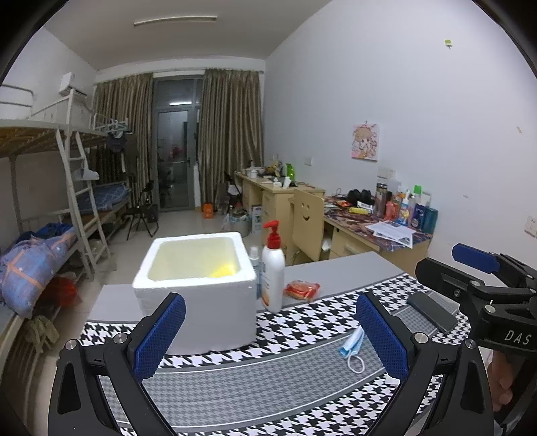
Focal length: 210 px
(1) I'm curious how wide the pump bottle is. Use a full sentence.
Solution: The span of the pump bottle from edge to edge is 4.8 centimeters.
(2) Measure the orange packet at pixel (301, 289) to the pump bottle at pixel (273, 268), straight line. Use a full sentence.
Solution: Measured point to point, the orange packet and the pump bottle are 13.0 centimeters apart.
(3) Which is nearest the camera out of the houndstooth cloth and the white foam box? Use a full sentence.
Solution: Between the houndstooth cloth and the white foam box, the lens is nearest to the white foam box.
